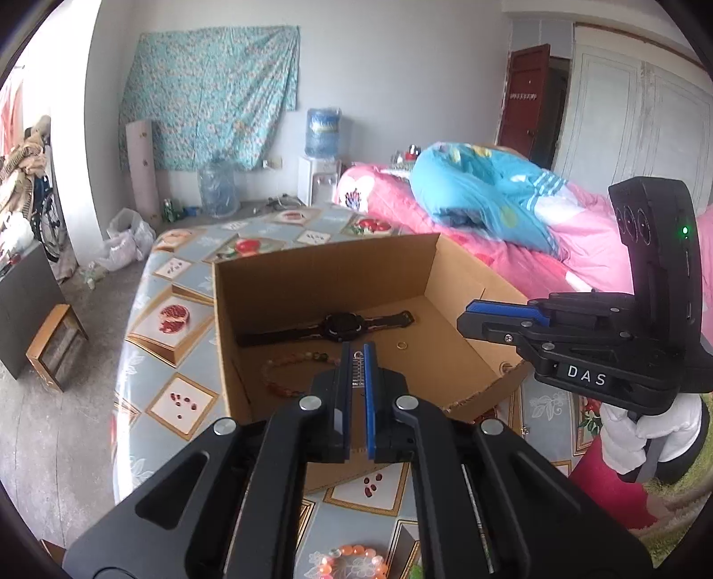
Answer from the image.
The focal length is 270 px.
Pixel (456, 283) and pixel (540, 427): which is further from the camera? pixel (456, 283)
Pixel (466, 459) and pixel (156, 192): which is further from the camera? pixel (156, 192)
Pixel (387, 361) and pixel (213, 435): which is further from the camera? pixel (387, 361)
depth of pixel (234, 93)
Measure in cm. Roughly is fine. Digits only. 144
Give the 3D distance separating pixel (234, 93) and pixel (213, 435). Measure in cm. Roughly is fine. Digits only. 213
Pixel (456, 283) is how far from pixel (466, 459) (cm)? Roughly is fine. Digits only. 32
